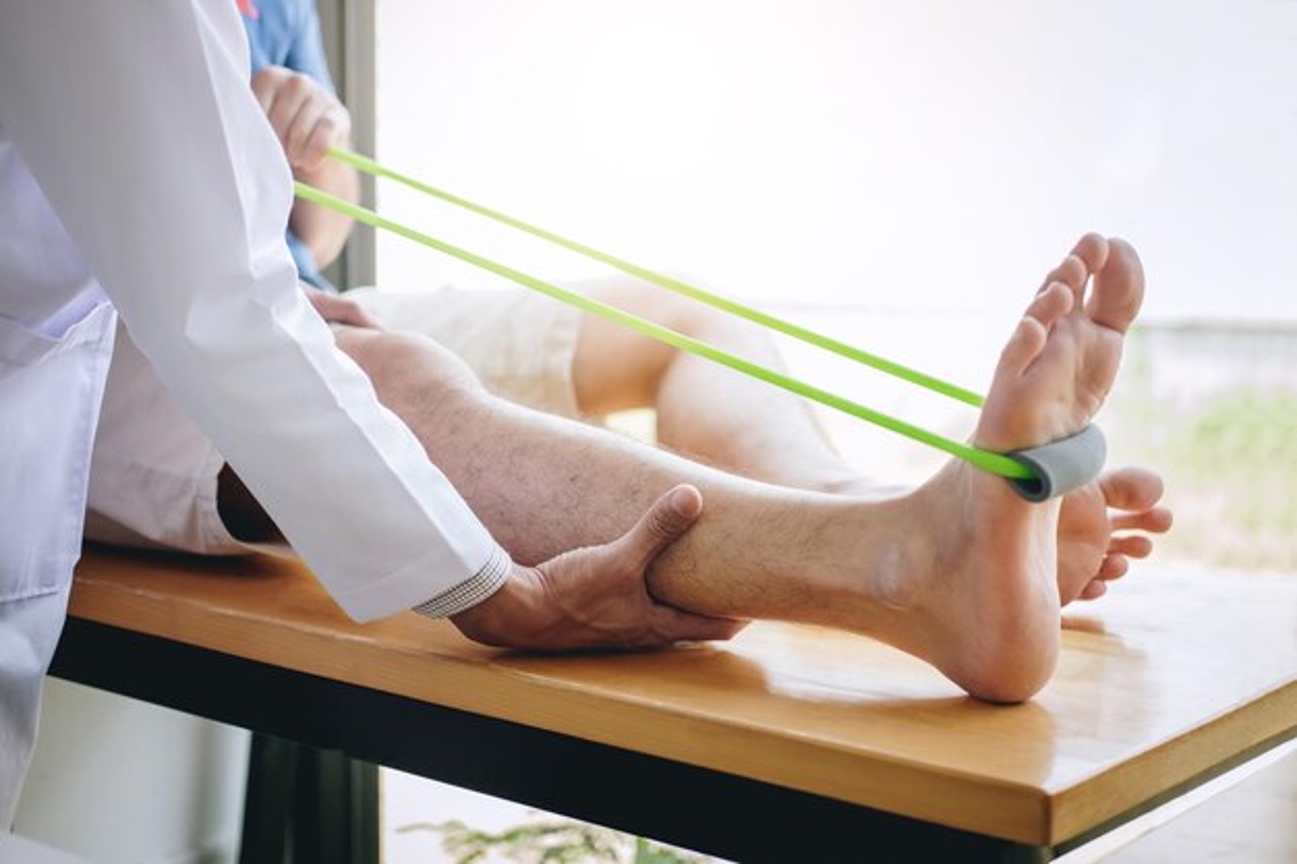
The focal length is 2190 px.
- Find the distance between the spot at pixel 405,487 and the white shorts at 189,465.
- 35 cm.
- Seen from the camera, which is farther off, the spot at pixel 334,720 or the spot at pixel 32,71?
- The spot at pixel 334,720.
- From where the camera stands, is the white shorts or the spot at pixel 405,487 closer?
- The spot at pixel 405,487.
- Report the depth value at the spot at pixel 429,521.
- 125 cm.
- What is the distance between the spot at pixel 429,521 and the spot at pixel 32,71, measured point to point?
- 33 cm.
